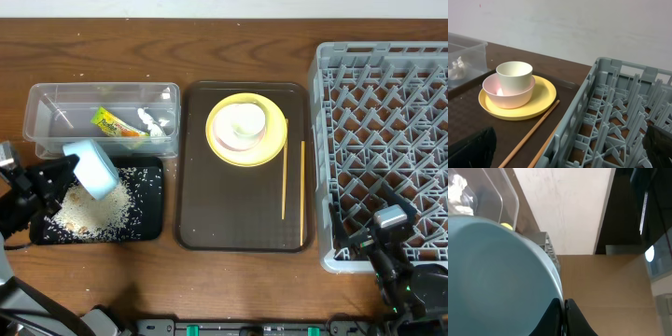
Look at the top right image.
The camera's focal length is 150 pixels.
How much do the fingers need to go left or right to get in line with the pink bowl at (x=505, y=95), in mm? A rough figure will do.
Left by 139 millimeters.
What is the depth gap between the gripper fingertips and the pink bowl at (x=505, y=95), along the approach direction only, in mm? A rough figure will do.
224 millimeters.
